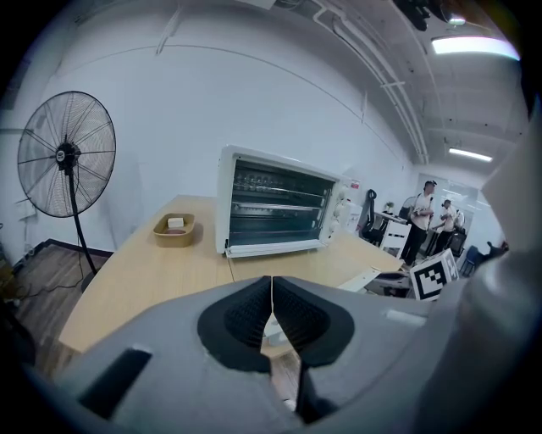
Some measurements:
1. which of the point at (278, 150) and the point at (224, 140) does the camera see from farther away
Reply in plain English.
The point at (278, 150) is the farther one.
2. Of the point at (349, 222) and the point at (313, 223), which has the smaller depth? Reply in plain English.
It looks like the point at (313, 223) is nearer.
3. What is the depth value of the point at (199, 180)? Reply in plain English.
Close to 97.8 centimetres.
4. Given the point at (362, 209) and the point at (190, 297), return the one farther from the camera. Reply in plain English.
The point at (362, 209).
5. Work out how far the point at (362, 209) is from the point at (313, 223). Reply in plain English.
They're about 220.0 centimetres apart.
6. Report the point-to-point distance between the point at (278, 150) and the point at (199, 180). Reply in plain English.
Roughly 77.0 centimetres.
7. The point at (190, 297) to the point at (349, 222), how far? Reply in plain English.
Roughly 182.2 centimetres.
